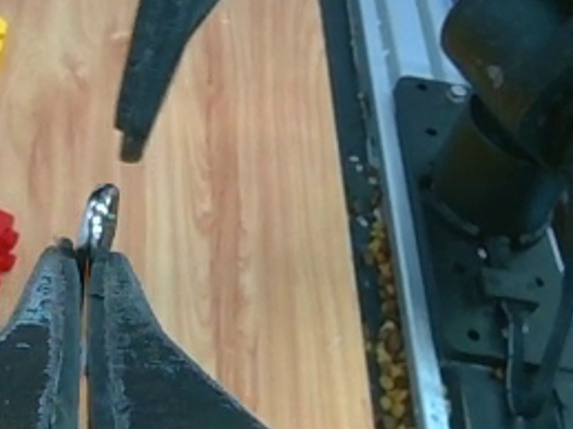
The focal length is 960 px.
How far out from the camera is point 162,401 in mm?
91

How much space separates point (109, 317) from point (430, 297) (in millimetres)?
389

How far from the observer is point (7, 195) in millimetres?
460

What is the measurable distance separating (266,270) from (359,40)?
0.222 m

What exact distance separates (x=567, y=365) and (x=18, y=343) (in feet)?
1.359

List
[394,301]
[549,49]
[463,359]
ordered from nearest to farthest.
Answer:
[549,49] < [463,359] < [394,301]

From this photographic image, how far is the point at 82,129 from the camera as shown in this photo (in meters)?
0.505

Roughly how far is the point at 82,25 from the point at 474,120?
0.234 metres

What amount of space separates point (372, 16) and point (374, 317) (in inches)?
9.39

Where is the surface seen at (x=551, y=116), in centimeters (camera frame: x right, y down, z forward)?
(11.2, -4.4, 44.4)

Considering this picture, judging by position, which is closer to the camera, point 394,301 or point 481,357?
point 481,357

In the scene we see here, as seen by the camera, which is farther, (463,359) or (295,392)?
(463,359)

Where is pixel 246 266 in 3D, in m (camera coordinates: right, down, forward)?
(-0.021, 0.025, 0.475)

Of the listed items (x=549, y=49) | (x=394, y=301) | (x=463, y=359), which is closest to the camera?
(x=549, y=49)

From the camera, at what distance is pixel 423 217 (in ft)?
1.714

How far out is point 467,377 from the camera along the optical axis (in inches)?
18.44

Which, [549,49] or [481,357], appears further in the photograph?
[481,357]

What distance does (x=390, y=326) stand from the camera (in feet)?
1.613

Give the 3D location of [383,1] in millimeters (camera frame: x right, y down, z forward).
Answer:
(64, -146, 669)

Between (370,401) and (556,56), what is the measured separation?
16.8cm

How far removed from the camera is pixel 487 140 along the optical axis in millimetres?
489

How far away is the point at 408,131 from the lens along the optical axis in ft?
1.859

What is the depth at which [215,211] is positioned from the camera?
1.619ft
